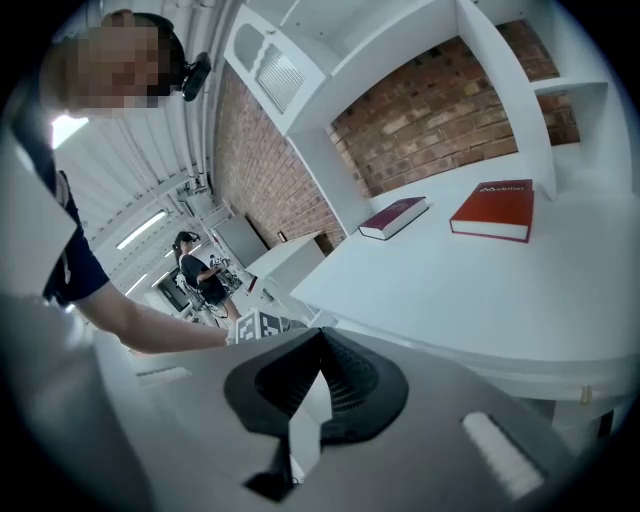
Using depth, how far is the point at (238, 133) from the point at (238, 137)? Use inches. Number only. 1.8
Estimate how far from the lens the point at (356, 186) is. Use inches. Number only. 27.6
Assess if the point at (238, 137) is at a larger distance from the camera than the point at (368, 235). Yes
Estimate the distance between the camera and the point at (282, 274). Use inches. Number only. 41.0
